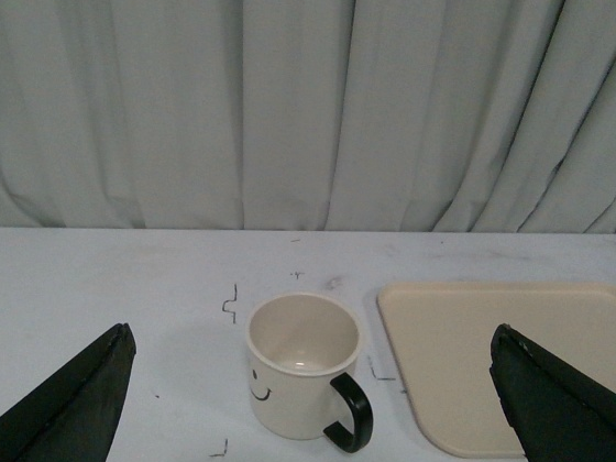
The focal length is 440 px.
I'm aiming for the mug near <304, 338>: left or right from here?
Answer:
Right.
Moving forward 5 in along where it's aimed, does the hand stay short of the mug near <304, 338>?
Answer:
Yep.
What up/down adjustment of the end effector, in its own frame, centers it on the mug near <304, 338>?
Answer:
8.8 in down.
